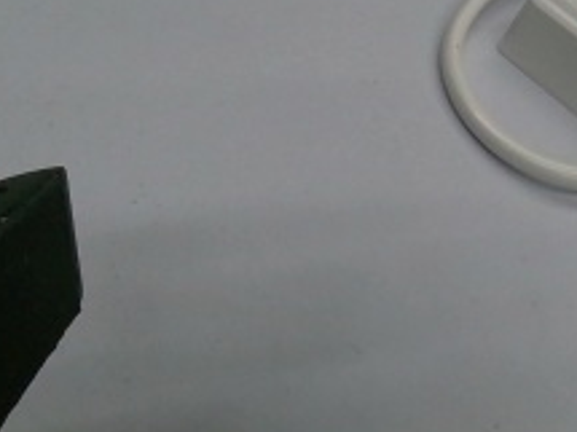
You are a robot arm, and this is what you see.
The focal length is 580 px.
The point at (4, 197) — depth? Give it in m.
0.081 m
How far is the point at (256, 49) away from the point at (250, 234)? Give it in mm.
69 mm
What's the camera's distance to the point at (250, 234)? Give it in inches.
6.1 in
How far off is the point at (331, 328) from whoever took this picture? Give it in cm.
14.4 cm
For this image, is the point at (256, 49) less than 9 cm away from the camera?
No
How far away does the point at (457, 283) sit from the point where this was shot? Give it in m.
0.156 m
